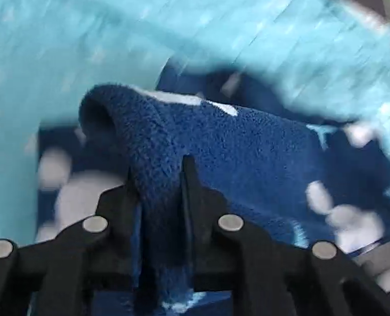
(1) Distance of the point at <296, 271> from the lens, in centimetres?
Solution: 7.3 cm
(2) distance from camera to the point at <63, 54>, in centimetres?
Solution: 45.1 cm
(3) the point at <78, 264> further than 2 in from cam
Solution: Yes
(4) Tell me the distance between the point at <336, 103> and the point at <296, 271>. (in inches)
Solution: 17.6 in
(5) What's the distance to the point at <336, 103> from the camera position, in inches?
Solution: 17.9 in
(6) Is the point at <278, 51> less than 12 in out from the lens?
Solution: No
